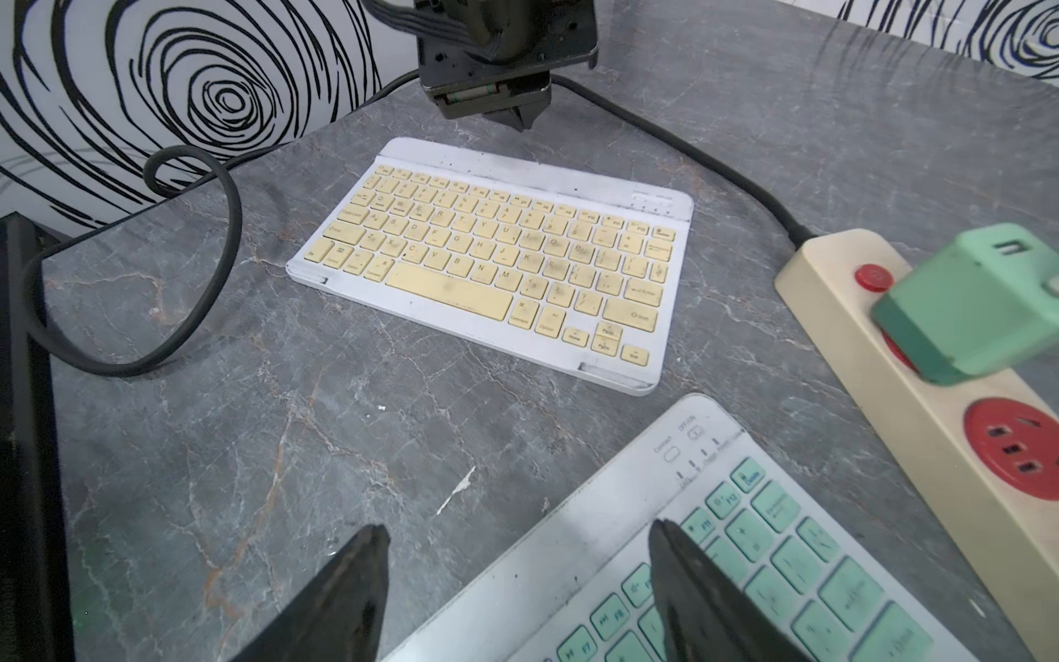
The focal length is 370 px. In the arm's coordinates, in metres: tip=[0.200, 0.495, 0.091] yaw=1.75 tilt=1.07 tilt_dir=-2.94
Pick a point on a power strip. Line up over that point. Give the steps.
Power strip: at (939, 412)
Where the gripper would land: (528, 566)
Offset right in the image ≈ 0.171 m
Offset up in the image ≈ 0.049 m
Image right, in the arm's axes = (cos(yaw), sin(yaw)) = (cos(1.75), sin(1.75)) = (-0.178, 0.984)
Image up, in the arm's axes = (-sin(yaw), cos(yaw)) = (-0.984, -0.178)
Move = offset right * image right + offset up * image up = 0.171 * (-0.178, 0.984) + 0.049 * (-0.984, -0.178) = (-0.079, 0.160) m
New position = tip + move = (0.200, 0.495) + (-0.079, 0.160) = (0.121, 0.655) m
Length of the move = sqrt((-0.079)^2 + 0.160^2) = 0.178 m
Already lined up (within 0.02 m)? 0.178 >= 0.02, so no
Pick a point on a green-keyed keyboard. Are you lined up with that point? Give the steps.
Green-keyed keyboard: at (745, 550)
Where the gripper would land: (528, 566)
Offset right in the image ≈ 0.090 m
Offset up in the image ≈ 0.005 m
Image right, in the arm's axes = (cos(yaw), sin(yaw)) = (cos(1.75), sin(1.75)) = (-0.178, 0.984)
Image up, in the arm's axes = (-sin(yaw), cos(yaw)) = (-0.984, -0.178)
Move = offset right * image right + offset up * image up = 0.090 * (-0.178, 0.984) + 0.005 * (-0.984, -0.178) = (-0.021, 0.088) m
New position = tip + move = (0.200, 0.495) + (-0.021, 0.088) = (0.179, 0.583) m
Length of the move = sqrt((-0.021)^2 + 0.088^2) = 0.090 m
Lined up (within 0.02 m)? 0.090 >= 0.02, so no
